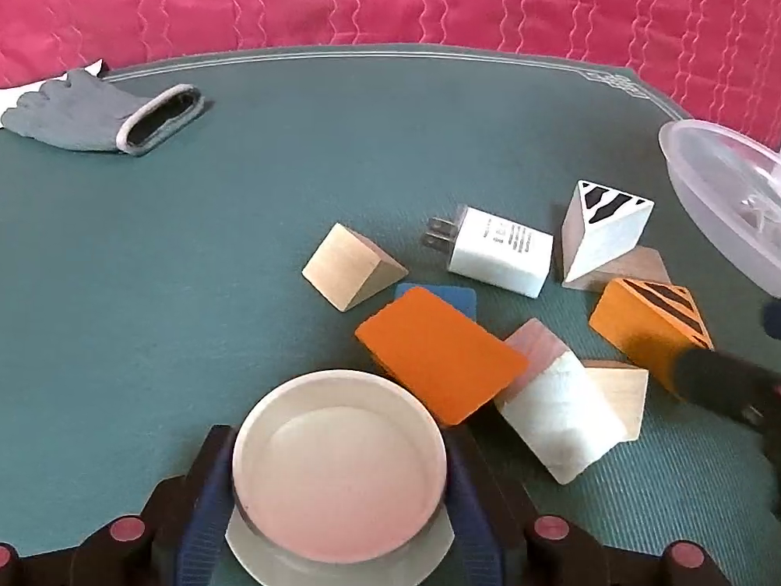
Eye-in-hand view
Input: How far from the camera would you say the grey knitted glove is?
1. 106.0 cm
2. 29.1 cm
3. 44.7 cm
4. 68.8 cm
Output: 2. 29.1 cm
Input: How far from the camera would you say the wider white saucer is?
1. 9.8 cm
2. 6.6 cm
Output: 1. 9.8 cm
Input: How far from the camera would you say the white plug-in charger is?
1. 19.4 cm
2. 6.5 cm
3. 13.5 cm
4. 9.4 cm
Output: 1. 19.4 cm
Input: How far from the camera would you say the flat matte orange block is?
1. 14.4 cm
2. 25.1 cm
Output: 1. 14.4 cm
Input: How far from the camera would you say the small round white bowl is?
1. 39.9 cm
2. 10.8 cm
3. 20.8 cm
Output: 2. 10.8 cm
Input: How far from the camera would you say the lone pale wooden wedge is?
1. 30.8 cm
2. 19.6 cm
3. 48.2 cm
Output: 2. 19.6 cm
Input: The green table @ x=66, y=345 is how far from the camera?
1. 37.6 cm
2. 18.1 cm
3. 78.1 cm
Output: 2. 18.1 cm
